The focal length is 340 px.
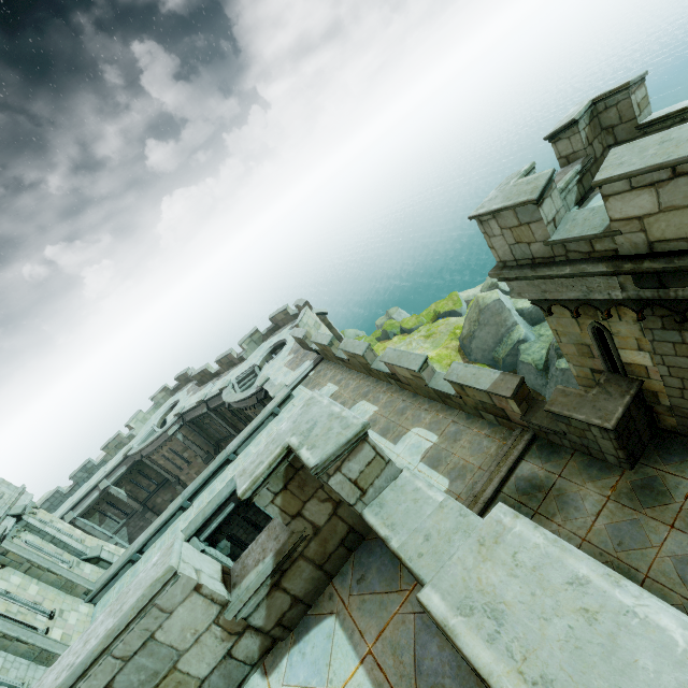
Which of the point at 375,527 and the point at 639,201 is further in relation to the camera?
the point at 639,201

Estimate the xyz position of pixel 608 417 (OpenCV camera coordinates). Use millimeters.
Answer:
(5088, 1414, 6605)

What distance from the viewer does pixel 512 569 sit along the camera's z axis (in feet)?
5.26

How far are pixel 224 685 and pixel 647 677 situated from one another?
4.12 m

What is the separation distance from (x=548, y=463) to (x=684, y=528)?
8.13 ft

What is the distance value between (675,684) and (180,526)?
2036cm

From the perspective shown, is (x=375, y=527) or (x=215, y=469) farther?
(x=215, y=469)

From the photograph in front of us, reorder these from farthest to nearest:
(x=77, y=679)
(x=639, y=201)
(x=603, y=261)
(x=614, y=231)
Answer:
(x=603, y=261), (x=614, y=231), (x=639, y=201), (x=77, y=679)

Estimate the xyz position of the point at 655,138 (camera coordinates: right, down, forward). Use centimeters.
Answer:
(380, -252, 420)

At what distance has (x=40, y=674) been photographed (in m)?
12.7

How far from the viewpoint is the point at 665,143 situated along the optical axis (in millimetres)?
4035

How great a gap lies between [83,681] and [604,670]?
4049mm

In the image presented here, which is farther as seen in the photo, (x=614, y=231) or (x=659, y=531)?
(x=659, y=531)

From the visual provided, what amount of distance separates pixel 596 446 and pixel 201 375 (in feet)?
107

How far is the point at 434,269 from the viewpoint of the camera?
241 ft

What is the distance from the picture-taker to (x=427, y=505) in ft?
10.0

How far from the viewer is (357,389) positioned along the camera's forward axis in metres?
16.5

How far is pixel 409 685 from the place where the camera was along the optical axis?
9.27 feet

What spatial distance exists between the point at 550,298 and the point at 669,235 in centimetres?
217

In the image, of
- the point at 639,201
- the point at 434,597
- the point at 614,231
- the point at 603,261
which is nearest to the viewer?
the point at 434,597

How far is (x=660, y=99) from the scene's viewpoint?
72.5 m

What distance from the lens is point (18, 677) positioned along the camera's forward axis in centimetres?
1215

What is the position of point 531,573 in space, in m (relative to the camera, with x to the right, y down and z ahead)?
(0.85, 1.04, 1.55)
